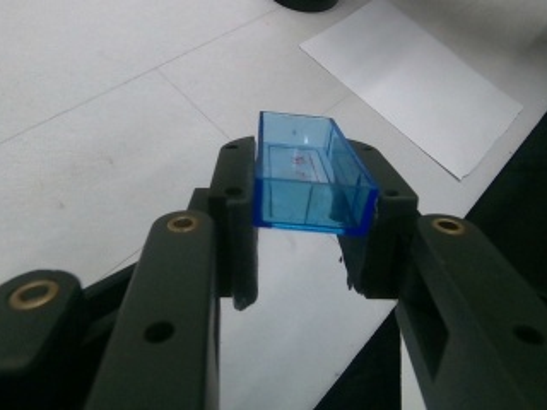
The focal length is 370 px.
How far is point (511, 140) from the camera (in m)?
0.265
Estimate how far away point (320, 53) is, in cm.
26.8
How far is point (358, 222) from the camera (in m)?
0.091
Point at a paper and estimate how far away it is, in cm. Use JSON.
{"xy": [399, 69], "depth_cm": 27.7}
